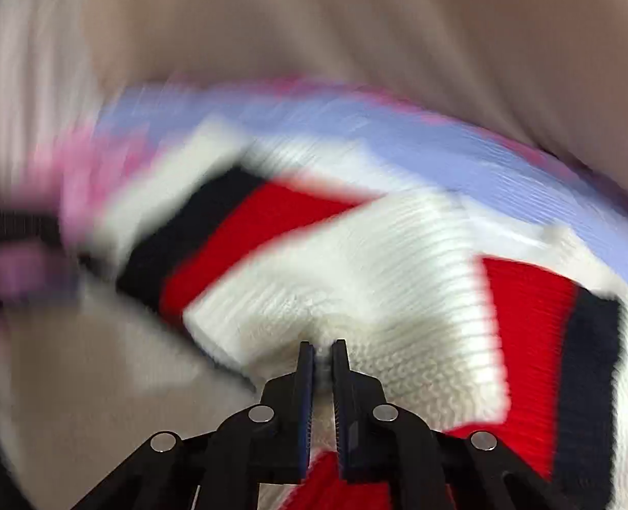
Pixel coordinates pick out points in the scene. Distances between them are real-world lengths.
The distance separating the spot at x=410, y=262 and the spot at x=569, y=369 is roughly eleven centimetres.
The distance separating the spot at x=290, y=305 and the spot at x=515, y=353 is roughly twelve centimetres.
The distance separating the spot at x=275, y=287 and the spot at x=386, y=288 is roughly five centimetres.
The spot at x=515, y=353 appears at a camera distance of thirteen centimetres.
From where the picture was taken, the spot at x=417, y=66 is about thirty-four centimetres away.
